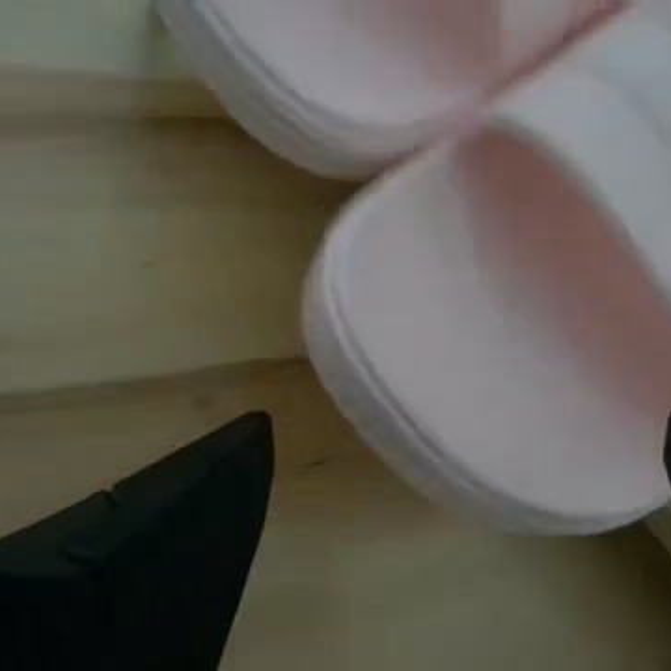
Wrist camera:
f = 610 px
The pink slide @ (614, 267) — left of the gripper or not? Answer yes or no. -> No
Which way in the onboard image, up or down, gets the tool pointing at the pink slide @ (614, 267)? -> Up
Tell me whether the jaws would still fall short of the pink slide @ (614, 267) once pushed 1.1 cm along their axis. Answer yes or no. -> Yes
